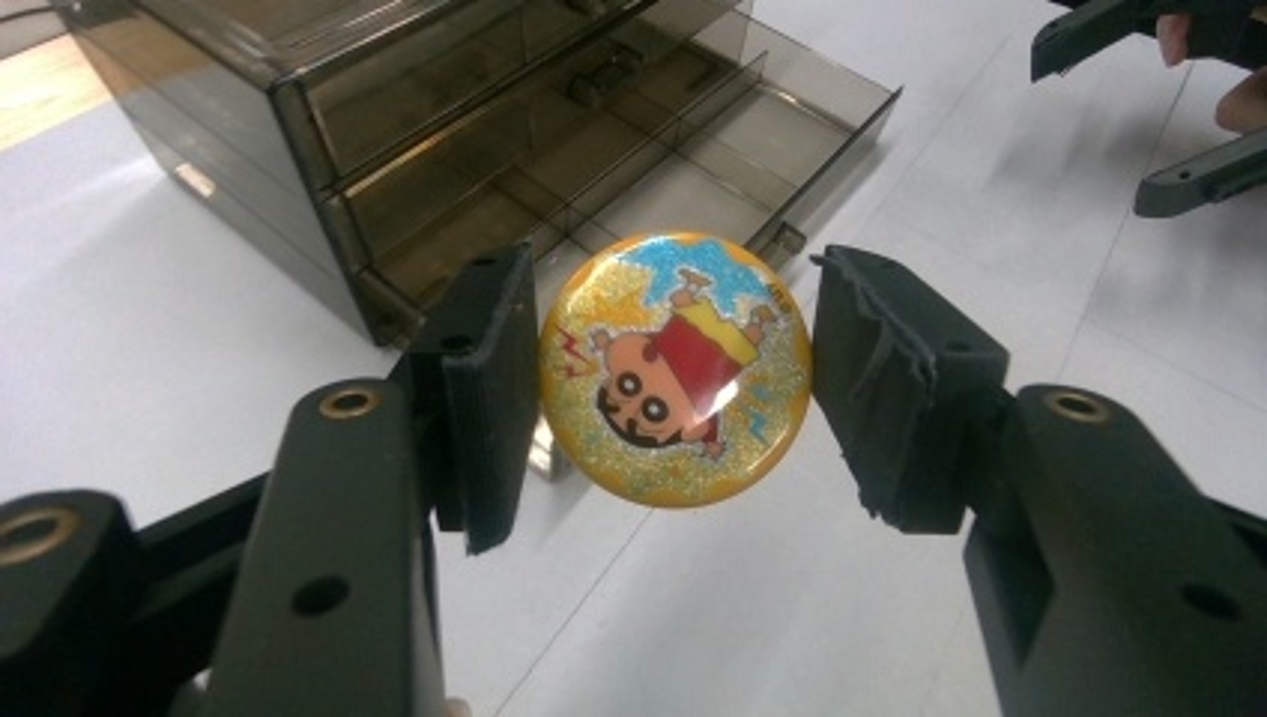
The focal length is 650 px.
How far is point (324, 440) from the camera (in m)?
0.068
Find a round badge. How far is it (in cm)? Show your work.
Location: (673, 336)
Opposite edges: (676, 234), (676, 506)
Apparent size = 506 - 234 = 272 px
Physical size ~ 4.0 cm
Distance = focal length * physical size / apparent size = 650 * 4.0 / 272 = 9.6 cm
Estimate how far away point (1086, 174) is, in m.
0.315
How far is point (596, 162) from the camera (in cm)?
28.0
